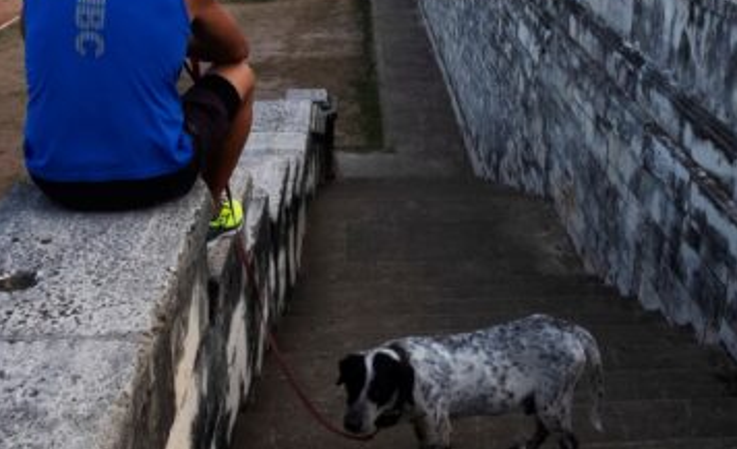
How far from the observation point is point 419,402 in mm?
2751

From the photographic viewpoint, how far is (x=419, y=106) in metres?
11.9

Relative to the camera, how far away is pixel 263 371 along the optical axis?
12.4 ft

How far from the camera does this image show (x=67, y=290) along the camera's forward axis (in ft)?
7.62

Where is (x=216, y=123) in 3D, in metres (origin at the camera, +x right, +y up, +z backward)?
(-0.49, 0.33, -3.06)

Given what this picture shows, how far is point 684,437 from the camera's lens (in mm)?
3024

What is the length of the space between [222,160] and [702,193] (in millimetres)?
2009

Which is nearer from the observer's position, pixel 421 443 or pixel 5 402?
pixel 5 402

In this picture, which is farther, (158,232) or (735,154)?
(735,154)

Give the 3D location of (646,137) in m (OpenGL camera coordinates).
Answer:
(1.37, 0.43, -4.51)

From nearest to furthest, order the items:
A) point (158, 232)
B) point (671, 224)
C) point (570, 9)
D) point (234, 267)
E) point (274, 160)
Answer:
1. point (158, 232)
2. point (234, 267)
3. point (671, 224)
4. point (274, 160)
5. point (570, 9)

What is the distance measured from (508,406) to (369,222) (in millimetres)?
4041

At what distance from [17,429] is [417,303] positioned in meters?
3.19

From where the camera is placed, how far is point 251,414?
3.42 m

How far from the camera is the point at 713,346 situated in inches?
150

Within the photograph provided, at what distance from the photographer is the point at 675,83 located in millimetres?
4107

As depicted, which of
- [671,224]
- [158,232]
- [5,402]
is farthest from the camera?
[671,224]

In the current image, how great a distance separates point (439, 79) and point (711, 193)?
9.46m

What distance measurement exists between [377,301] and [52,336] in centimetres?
299

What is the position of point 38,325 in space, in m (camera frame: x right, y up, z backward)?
(-0.73, -0.22, -2.19)

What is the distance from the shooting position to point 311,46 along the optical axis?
15.5m

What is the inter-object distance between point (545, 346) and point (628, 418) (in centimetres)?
57

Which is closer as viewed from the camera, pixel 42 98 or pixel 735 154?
pixel 42 98
